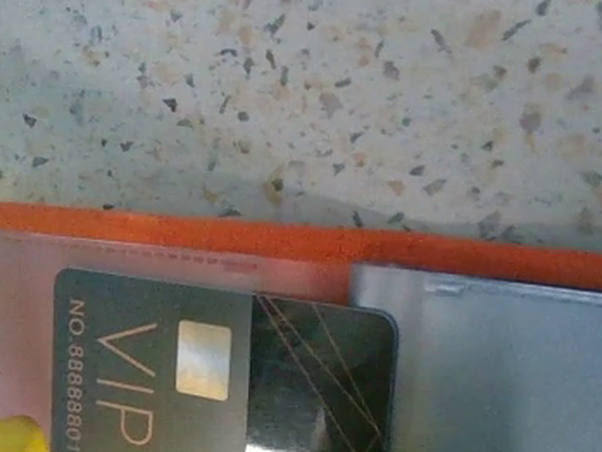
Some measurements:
Locate a black credit card marked VIP with one point.
<216, 390>
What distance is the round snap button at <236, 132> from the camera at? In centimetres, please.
I can't answer that: there isn't a round snap button in the photo.
